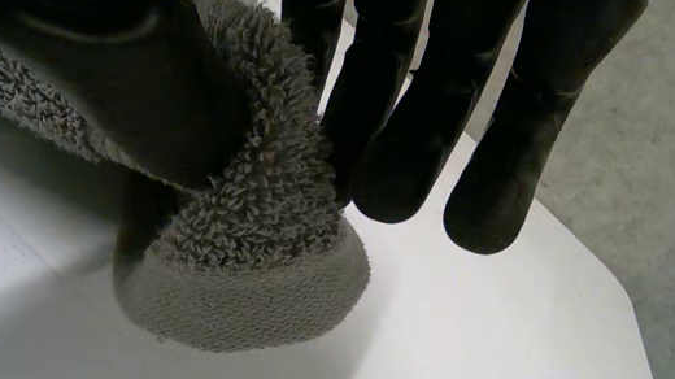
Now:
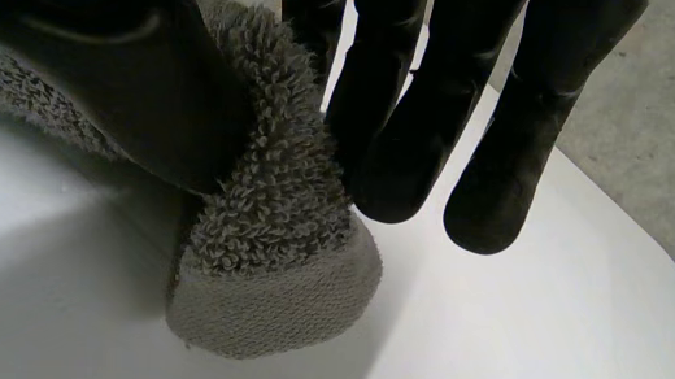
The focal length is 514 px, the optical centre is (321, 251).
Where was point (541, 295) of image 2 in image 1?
[480, 325]
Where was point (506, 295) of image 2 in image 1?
[444, 327]
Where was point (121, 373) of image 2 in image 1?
out of view
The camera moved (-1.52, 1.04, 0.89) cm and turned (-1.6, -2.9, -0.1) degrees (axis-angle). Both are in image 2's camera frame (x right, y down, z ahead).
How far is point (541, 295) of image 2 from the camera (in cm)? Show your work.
Match in image 1: (480, 325)
Lens distortion: small
Corrected for the turn = (480, 325) rotated by (1.6, 2.9, 0.1) degrees = (508, 312)
Shift in x = 508 − 541 = -33 px
Pixels from centre = 508 − 321 = 187 px
Depth = (focal length × move right − pixels from centre × move ahead) ÷ shift = (514 × (-1.52) − 187 × 0.89) ÷ (-33) = (-781.28 − 166.43) ÷ (-33) = -947.71 ÷ (-33) = 28.7 cm
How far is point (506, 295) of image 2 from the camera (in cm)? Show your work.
Match in image 1: (444, 327)
Lens distortion: small
Corrected for the turn = (444, 327) rotated by (1.6, 2.9, 0.1) degrees = (471, 314)
Shift in x = 471 − 506 = -35 px
Pixels from centre = 471 − 321 = 150 px
Depth = (focal length × move right − pixels from centre × move ahead) ÷ shift = (514 × (-1.52) − 150 × 0.89) ÷ (-35) = (-781.28 − 133.5) ÷ (-35) = -914.78 ÷ (-35) = 26.1 cm
